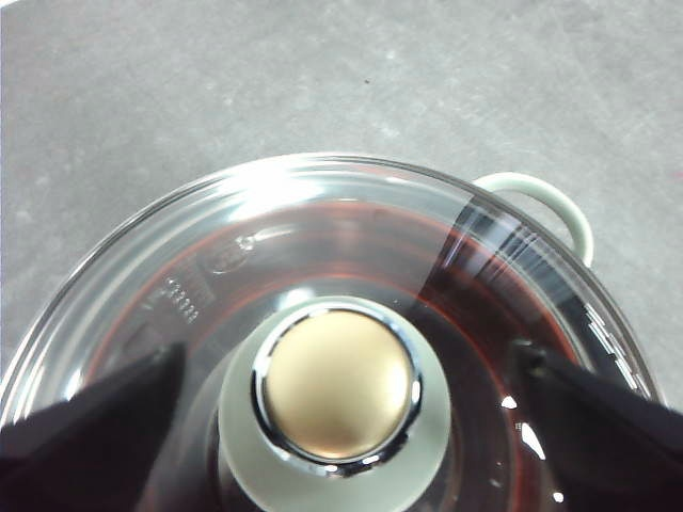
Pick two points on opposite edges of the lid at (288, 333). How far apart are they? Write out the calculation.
True span ≈ 24.4 cm
Endpoints: (28, 333), (630, 333)
Span in pixels = 630 - 28 = 602 px
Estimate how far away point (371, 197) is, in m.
0.229
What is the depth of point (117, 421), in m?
0.098
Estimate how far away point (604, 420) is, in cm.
9.3
